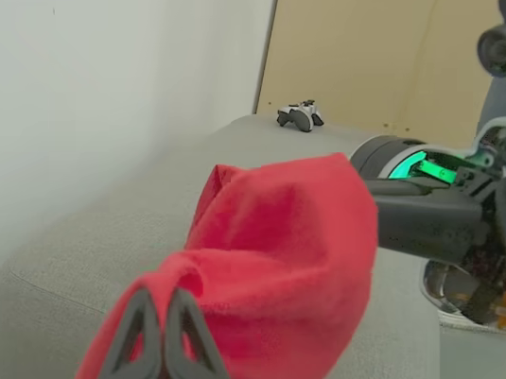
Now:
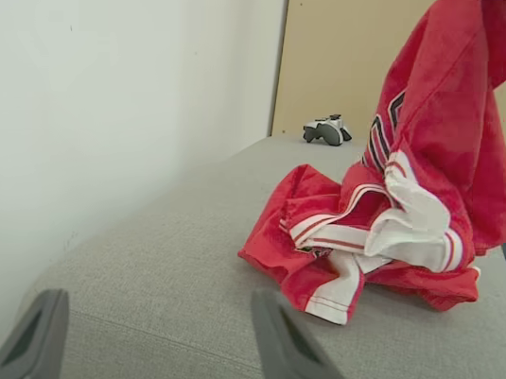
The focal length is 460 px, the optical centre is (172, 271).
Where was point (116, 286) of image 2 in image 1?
[79, 270]
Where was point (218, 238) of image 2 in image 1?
[172, 229]
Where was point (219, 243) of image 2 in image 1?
[173, 234]
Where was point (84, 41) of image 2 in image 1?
[67, 24]
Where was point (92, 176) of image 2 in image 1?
[71, 153]
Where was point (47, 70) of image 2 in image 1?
[30, 54]
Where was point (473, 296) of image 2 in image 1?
[372, 297]
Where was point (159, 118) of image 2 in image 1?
[140, 96]
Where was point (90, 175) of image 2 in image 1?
[69, 152]
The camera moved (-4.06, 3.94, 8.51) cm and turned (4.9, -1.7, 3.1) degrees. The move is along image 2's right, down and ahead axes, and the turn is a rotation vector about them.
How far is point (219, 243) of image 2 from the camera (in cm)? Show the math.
Same point in image 1: (173, 234)
Lens distortion: small
Without the rotation = (173, 234) rotated by (-4.9, 1.7, -3.1) degrees = (186, 273)
Disparity in x = 186 - 219 = -33 px
Pixels from centre = 186 - 172 = 14 px
Depth = (focal length * move right - pixels from centre * move ahead) / disparity = (460 * (-4.06) - 14 * 8.51) / (-33) = (-1867.6 - 119.14) / (-33) = -1986.74 / (-33) = 60.2 cm
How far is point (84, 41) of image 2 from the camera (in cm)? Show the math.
Same point in image 1: (67, 24)
Lens distortion: small
Without the rotation = (67, 24) rotated by (-4.9, 1.7, -3.1) degrees = (74, 79)
Disparity in y = 79 - 41 = 38 px
Pixels from centre = 79 - 271 = -192 px
Depth = (focal length * move down - pixels from centre * move ahead) / disparity = (460 * 3.94 - (-192) * 8.51) / 38 = (1812.4 - (-1633.92)) / 38 = 3446.32 / 38 = 90.7 cm
